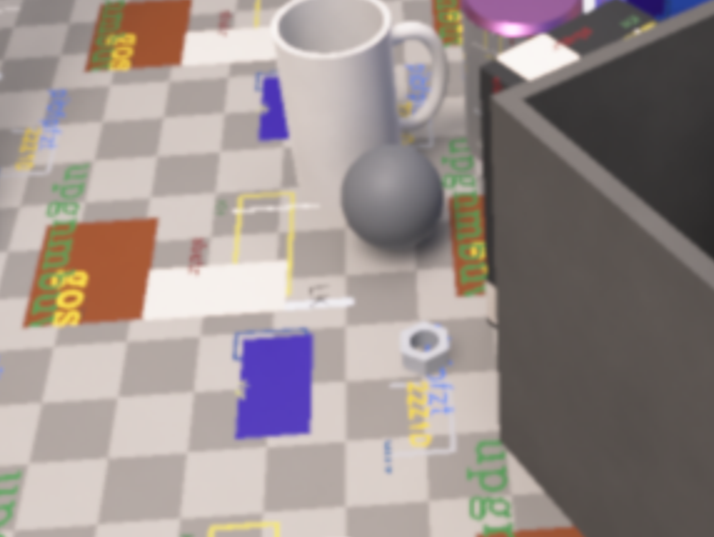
the ball at <393, 198> to the nut at <430, 358> straight line (cm):
9.9
the surface at <523, 298> to the mug at <345, 86> straight line (cm):
22.8
the surface at <348, 26> to the surface at <195, 473> straight line (cm):
29.3
the surface at <161, 388> to the surface at <343, 251> straight line (cm):
14.3
the surface at <353, 56> to the surface at <523, 178> straight line (cm):
24.0
the mug at <345, 86> range from camera (cm):
72.5
